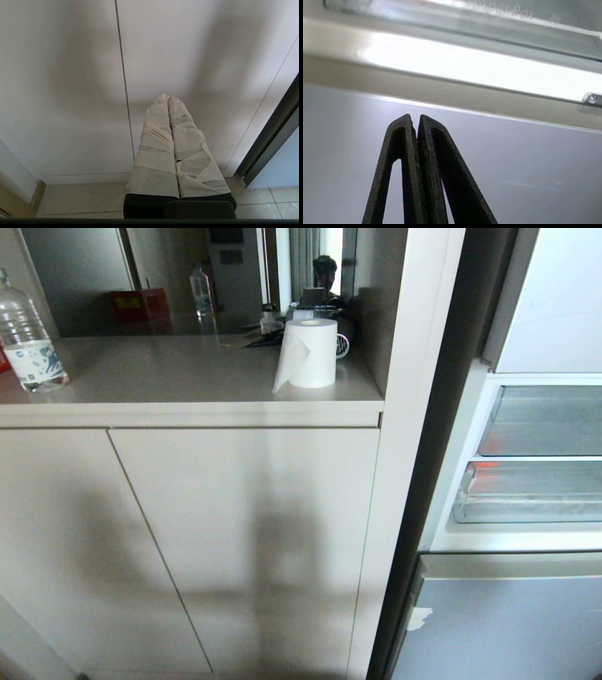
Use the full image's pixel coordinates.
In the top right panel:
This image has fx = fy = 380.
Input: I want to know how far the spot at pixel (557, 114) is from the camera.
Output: 21.4 in
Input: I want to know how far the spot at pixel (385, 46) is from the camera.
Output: 19.5 in
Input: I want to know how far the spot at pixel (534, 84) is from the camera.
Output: 22.1 in
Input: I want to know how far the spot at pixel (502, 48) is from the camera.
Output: 21.4 in
